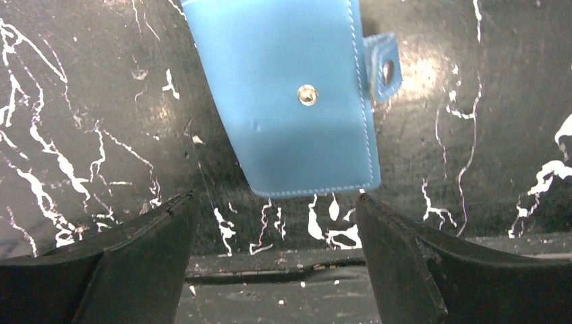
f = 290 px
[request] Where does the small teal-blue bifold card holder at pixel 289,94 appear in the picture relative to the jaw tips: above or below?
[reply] The small teal-blue bifold card holder at pixel 289,94 appears above the jaw tips in the picture.
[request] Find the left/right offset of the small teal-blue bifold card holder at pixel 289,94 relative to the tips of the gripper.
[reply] Maybe 0.6 cm to the right.
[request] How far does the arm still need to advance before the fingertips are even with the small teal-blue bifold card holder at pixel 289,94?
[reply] 2.4 cm ahead.
